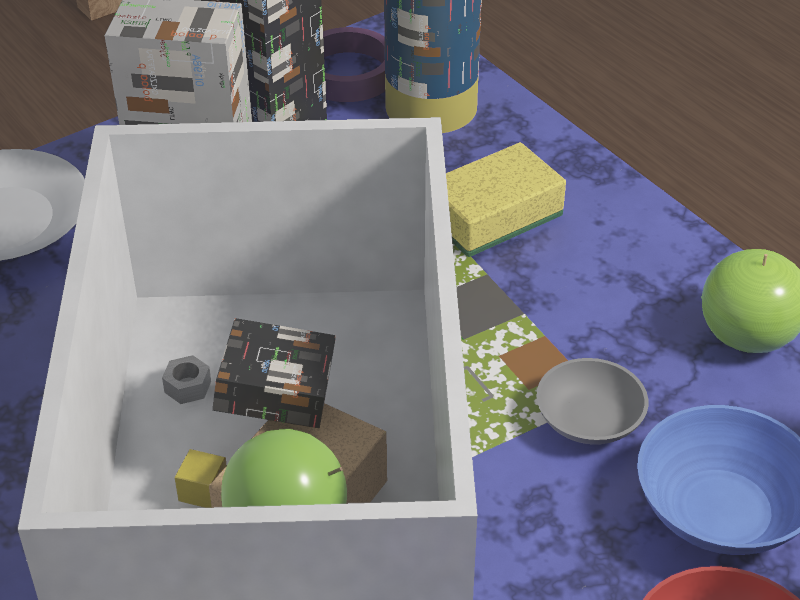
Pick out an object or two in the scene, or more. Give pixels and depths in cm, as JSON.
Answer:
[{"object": "sponge", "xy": [501, 198], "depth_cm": 124.9}, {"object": "box", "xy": [274, 373], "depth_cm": 102.7}]

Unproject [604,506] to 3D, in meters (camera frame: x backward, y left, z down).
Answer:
(-1.059, -0.147, 0.148)

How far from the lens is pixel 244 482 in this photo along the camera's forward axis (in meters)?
0.911

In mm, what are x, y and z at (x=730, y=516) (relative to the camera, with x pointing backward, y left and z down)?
(-1047, -235, 154)

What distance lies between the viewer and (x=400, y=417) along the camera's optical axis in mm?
1118

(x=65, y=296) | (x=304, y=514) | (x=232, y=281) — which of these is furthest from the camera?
(x=232, y=281)

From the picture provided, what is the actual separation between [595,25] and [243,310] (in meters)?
1.580

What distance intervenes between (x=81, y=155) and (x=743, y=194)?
1236 mm

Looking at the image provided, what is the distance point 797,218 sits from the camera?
7.341 feet

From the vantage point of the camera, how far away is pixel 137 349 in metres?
1.171

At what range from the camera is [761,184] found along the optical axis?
229.7cm

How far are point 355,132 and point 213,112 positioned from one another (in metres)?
0.177

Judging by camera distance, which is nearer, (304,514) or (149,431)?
(304,514)

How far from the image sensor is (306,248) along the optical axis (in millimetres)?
1185

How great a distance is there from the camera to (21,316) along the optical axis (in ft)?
3.951

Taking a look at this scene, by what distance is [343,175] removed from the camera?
1.135 meters

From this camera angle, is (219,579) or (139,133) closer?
(219,579)

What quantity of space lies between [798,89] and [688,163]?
0.293 metres
